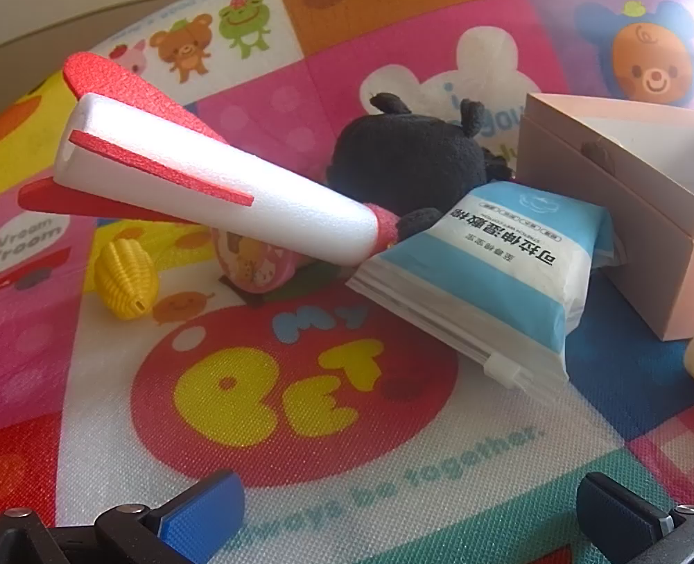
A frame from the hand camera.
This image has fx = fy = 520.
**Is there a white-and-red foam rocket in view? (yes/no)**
Yes.

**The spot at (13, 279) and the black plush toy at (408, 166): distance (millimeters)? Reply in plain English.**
Close to 266 mm.

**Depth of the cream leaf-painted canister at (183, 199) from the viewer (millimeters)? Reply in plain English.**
I'd need a view that shows the cream leaf-painted canister, and this one doesn't.

